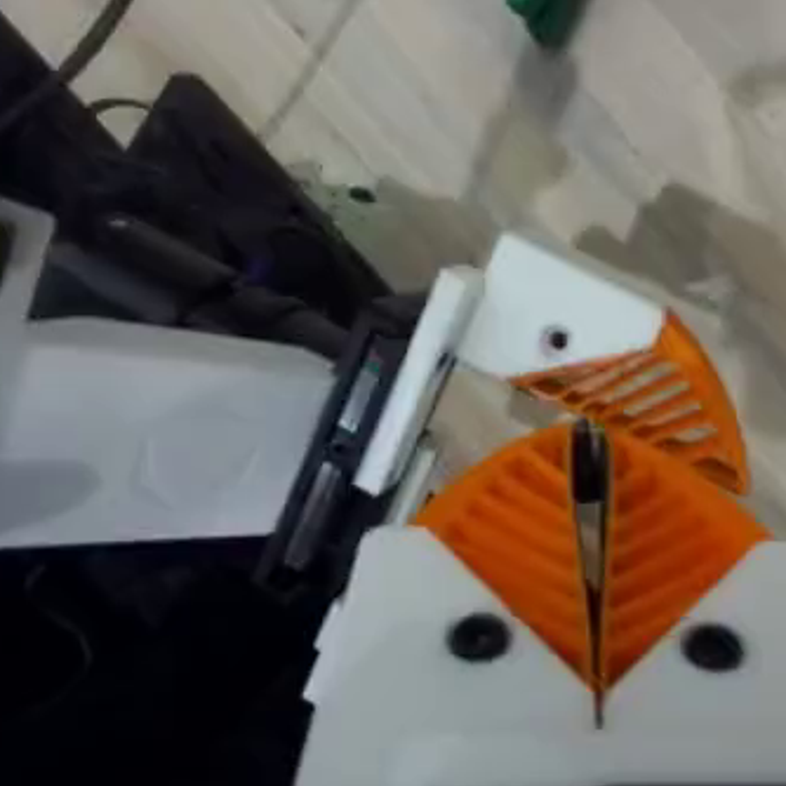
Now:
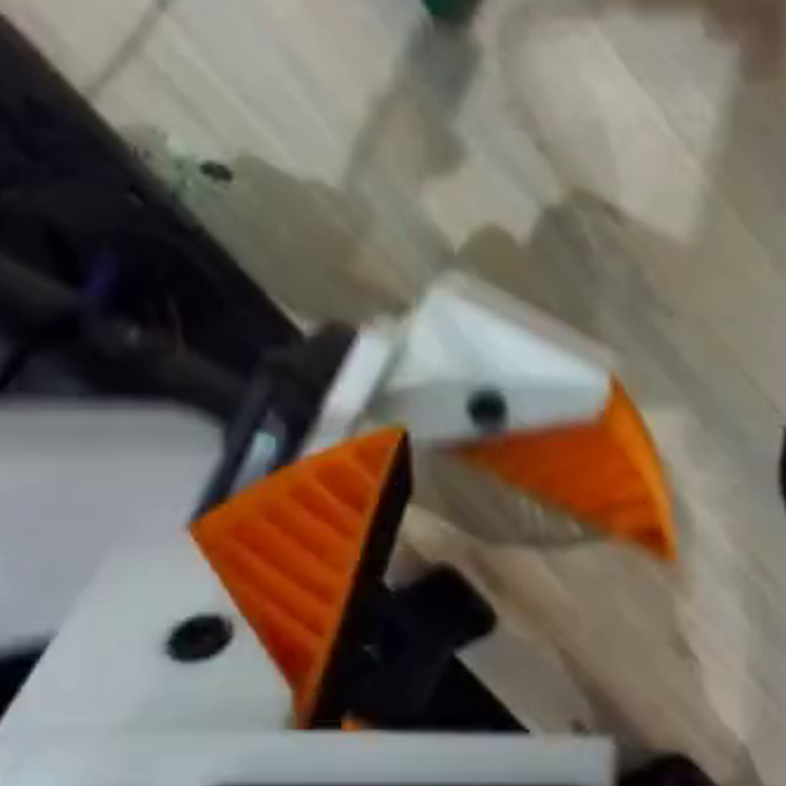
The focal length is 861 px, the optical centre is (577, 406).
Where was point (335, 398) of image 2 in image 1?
[423, 334]
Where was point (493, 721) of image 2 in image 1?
hidden
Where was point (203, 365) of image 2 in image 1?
[327, 323]
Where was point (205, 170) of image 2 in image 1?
[353, 195]
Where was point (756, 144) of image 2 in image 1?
out of view
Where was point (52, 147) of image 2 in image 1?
[233, 182]
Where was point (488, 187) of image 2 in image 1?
[590, 191]
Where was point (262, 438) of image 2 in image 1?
[366, 373]
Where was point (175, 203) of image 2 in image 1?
[327, 223]
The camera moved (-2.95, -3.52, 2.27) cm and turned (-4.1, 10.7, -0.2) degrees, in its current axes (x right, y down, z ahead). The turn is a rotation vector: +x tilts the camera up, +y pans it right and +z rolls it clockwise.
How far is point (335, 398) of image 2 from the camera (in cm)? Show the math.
Match in image 1: (423, 334)
Lens distortion: small
Corrected for the turn = (423, 334) rotated by (4.1, -10.7, 0.2) degrees = (247, 265)
Parallax in y = 265 - 398 = -133 px
Pixels from centre = 265 - 406 = -141 px
Depth = (focal length * move down - pixels from centre * move ahead) / parallax = (861 * (-3.52) - (-141) * 2.27) / (-133) = (-3030.72 - (-320.07)) / (-133) = -2710.65 / (-133) = 20.4 cm
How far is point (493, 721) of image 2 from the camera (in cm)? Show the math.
Match in image 1: hidden, so can't triangulate
Depth ~ 48.8 cm
